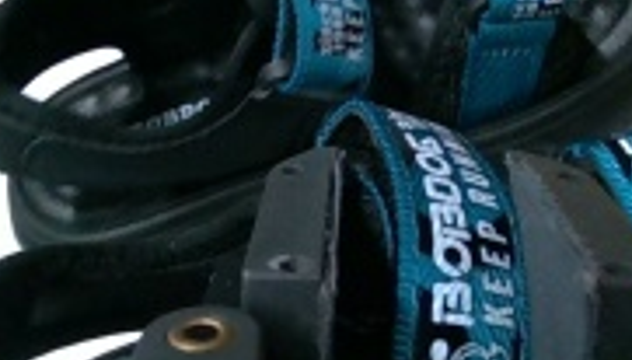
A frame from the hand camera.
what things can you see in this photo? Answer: there are blue straps with white lettering, dark curved pieces that look like rubber or plastic, grey blocks with holes, and a brass-coloured ring.
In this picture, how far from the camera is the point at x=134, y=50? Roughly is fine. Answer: approx. 22 centimeters
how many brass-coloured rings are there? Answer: there's just one brass-coloured ring.
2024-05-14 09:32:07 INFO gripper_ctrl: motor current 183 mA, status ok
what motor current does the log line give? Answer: 183 mA
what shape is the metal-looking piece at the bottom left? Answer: it's a round ring with a hole in the middle.
